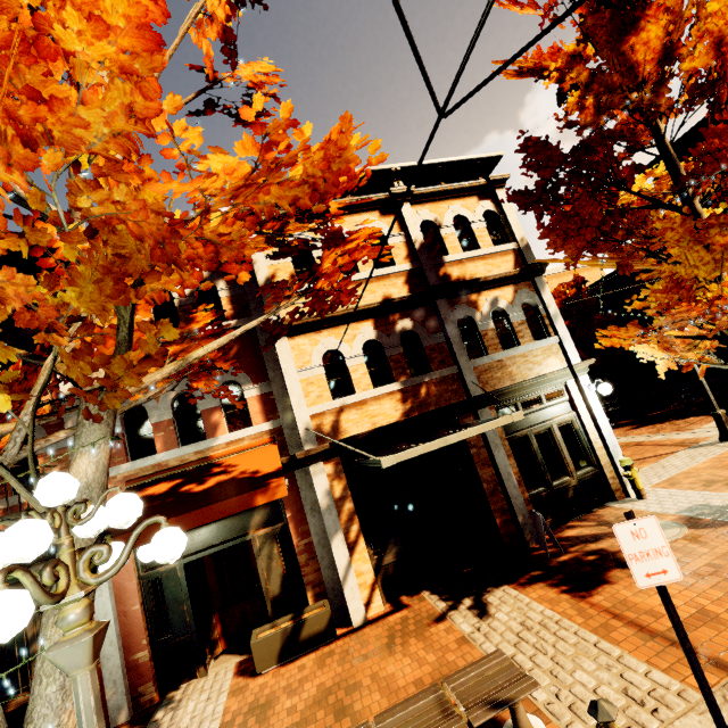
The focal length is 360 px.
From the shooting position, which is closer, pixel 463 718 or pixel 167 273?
pixel 167 273

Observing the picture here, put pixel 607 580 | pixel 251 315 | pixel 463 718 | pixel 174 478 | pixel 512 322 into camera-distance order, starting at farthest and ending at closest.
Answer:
1. pixel 512 322
2. pixel 251 315
3. pixel 174 478
4. pixel 607 580
5. pixel 463 718

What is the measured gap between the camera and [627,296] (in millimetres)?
29031

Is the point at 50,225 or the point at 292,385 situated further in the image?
the point at 292,385

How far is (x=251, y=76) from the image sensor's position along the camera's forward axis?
6.71 m

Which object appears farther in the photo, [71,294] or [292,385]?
[292,385]

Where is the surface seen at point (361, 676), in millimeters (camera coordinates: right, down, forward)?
(-42, 4634, 5402)

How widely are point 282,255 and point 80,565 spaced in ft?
13.7

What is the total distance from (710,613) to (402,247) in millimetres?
8449

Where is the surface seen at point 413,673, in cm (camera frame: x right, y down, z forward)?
(69, 433, 509)

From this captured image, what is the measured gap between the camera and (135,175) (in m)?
2.42

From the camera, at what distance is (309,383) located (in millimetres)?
8070

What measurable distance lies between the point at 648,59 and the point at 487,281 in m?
4.78

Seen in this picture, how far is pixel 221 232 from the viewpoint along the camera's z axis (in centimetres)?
325

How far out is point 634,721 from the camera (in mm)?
3424

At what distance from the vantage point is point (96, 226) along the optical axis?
2.60 meters

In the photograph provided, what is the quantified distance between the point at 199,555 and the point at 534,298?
9944 mm

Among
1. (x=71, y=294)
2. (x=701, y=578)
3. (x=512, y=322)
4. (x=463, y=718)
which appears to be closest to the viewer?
(x=71, y=294)

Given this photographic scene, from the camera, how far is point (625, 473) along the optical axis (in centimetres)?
846

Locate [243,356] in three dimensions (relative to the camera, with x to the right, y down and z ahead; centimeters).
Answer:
(-276, -17, 838)

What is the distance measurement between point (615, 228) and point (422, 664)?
7.79 m

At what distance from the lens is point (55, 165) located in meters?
1.94

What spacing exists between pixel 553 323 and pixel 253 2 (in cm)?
897
